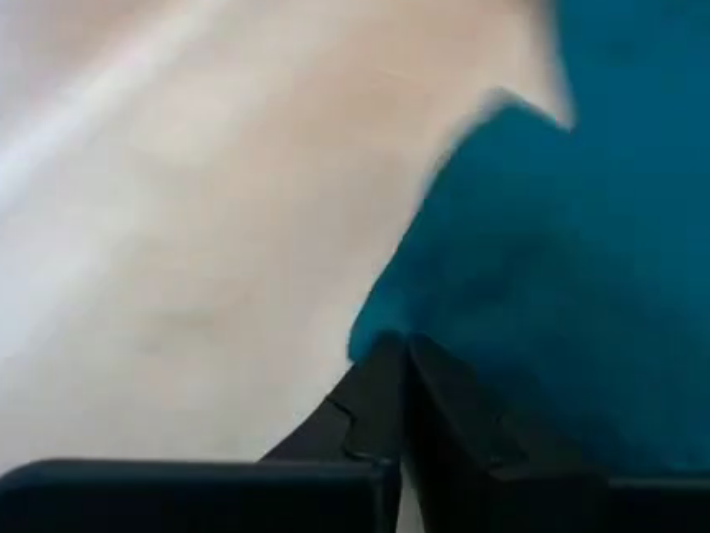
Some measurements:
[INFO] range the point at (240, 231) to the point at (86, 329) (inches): 1.6
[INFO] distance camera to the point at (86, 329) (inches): 4.3
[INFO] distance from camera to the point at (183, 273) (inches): 4.7
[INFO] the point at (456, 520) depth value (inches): 2.7
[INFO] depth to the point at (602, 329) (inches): 5.0
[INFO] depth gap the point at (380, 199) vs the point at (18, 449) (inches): 1.7
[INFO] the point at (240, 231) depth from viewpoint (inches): 5.0
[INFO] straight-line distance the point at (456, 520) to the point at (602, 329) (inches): 3.0
